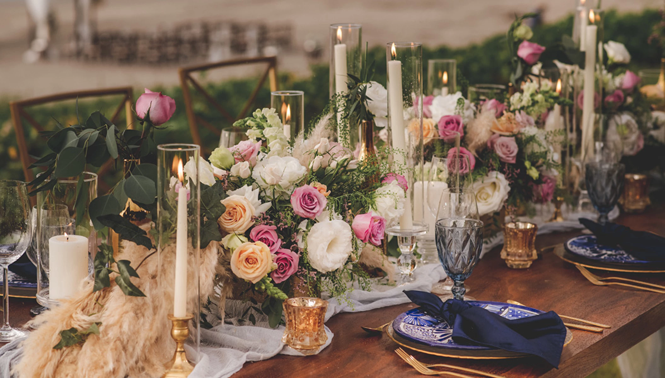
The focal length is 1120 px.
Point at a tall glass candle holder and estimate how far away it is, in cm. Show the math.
Pixel: (406, 141)
Endpoints: (403, 42), (409, 279)
Size in the image = √((409 − 403)² + (279 − 42)²) = 237 px
Real size ≈ 46.0 cm
Depth = focal length × real size / size in the image = 1120 × 46.0 / 237 = 217.4 cm
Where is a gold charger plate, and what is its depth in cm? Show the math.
Pixel: (460, 352)
Endpoints: (385, 333), (569, 343)
Size in the image = √((569 − 385)² + (343 − 333)²) = 184 px
Real size ≈ 29.4 cm
Depth = focal length × real size / size in the image = 1120 × 29.4 / 184 = 179.0 cm
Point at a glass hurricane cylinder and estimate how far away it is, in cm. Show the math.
Pixel: (179, 230)
Endpoints: (176, 144), (193, 361)
Size in the image = √((193 − 176)² + (361 − 144)²) = 218 px
Real size ≈ 33.2 cm
Depth = focal length × real size / size in the image = 1120 × 33.2 / 218 = 170.6 cm
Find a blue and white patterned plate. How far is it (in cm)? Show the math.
Pixel: (444, 332)
Endpoints: (396, 332), (542, 311)
Size in the image = √((542 − 396)² + (332 − 311)²) = 148 px
Real size ≈ 24.9 cm
Depth = focal length × real size / size in the image = 1120 × 24.9 / 148 = 188.4 cm
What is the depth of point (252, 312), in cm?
197.9
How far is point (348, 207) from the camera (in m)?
2.02
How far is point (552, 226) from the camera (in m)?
2.62
